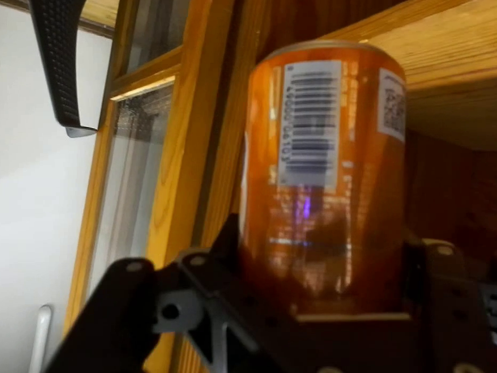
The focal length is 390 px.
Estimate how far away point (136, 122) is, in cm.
69.3
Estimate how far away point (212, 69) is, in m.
0.407
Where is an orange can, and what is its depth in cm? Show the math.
Pixel: (321, 205)
Opposite edges: (242, 179), (403, 182)
Span in the image = √((403 - 242)² + (182 - 179)²) = 161 px
Physical span ≈ 5.2 cm
Depth = focal length · physical span / span in the image = 390 · 5.2 / 161 = 12.6 cm
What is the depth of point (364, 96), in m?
0.120
